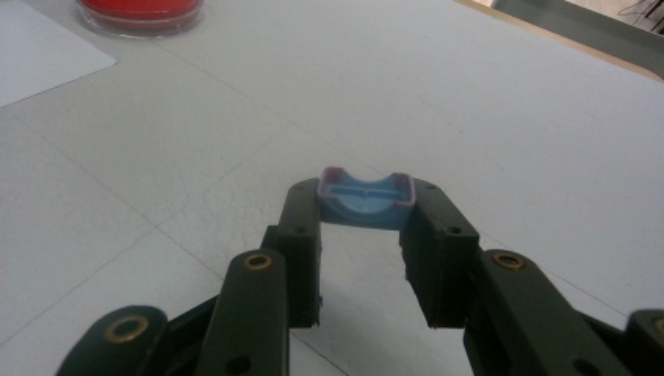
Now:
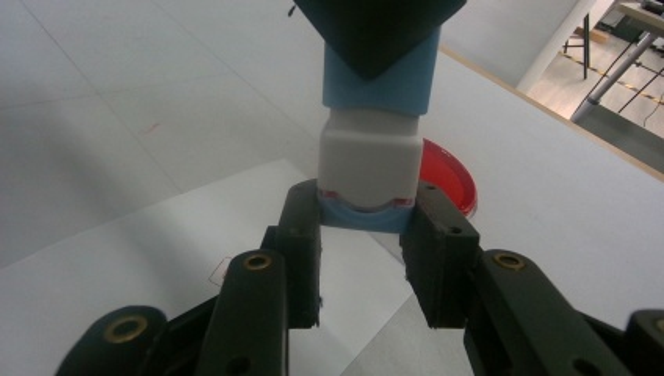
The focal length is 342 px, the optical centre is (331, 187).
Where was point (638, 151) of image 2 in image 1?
[557, 23]
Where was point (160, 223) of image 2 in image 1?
out of view
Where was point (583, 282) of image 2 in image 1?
[297, 57]
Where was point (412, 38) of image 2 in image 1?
out of view
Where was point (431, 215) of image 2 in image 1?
on the gripper
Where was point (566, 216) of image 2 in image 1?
[315, 22]
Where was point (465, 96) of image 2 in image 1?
out of view
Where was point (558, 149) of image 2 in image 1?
out of view
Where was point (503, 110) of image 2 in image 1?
out of view
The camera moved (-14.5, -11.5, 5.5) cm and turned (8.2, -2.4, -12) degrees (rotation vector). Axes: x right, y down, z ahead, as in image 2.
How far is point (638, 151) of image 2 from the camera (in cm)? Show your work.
Match in image 1: (557, 23)
Lens distortion: small
Corrected for the turn = (557, 23) rotated by (-8.2, 2.4, 12) degrees = (591, 125)
Shift in x = 591 - 638 = -47 px
Pixels from centre = 591 - 331 = 260 px
Depth = (focal length * move right - pixels from centre * move ahead) / shift = (342 * (-14.5) - 260 * 5.5) / (-47) = (-4959 - 1430) / (-47) = -6389 / (-47) = 135.9 cm
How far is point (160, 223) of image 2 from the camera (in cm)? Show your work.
Match in image 1: out of view, so can't triangulate
Estimated depth ≈ 14.4 cm
